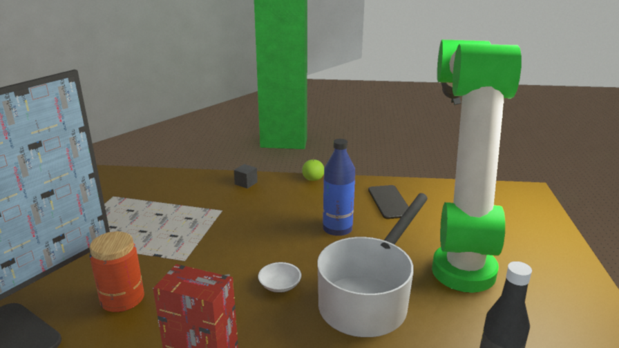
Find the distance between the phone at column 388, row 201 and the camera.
Approximately 131.4 cm.
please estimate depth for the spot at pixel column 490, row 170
Approximately 97.2 cm.
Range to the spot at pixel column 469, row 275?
Approximately 100.9 cm.
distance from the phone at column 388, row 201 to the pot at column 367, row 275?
Approximately 30.8 cm.
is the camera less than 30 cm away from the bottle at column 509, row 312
No.
